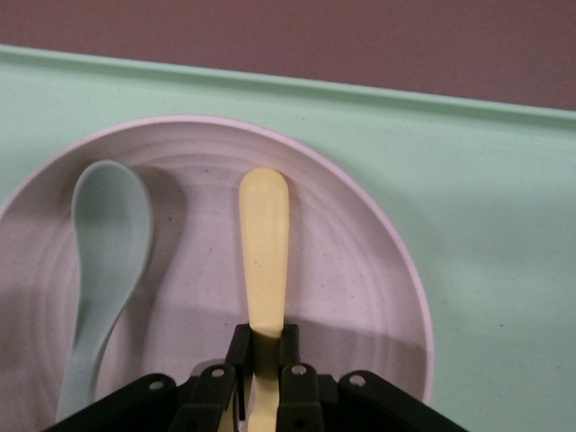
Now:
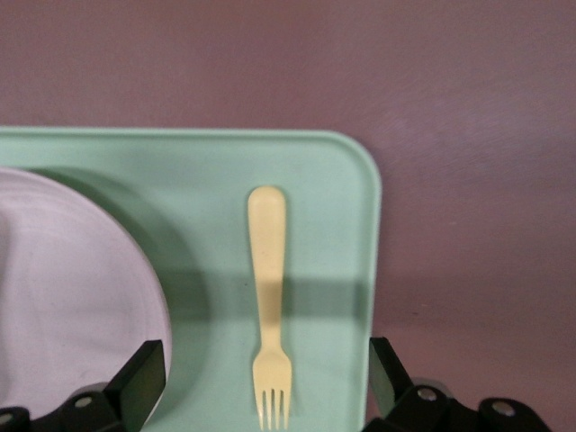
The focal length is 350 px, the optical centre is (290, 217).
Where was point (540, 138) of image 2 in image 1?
out of view
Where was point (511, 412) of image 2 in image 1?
on the gripper
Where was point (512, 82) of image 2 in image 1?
out of view
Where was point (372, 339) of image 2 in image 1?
on the gripper
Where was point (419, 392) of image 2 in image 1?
on the gripper
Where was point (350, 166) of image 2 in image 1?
out of view
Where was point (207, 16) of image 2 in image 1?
out of view
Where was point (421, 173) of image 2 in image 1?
out of view
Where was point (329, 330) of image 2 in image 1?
out of view
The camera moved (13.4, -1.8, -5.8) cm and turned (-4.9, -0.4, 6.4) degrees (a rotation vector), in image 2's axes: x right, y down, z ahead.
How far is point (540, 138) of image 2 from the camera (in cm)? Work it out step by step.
In image 1: out of view, so can't triangulate
Depth ≈ 19.8 cm
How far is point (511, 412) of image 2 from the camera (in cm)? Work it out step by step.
In image 1: it moves with the camera, so can't triangulate
Depth ≈ 9.2 cm
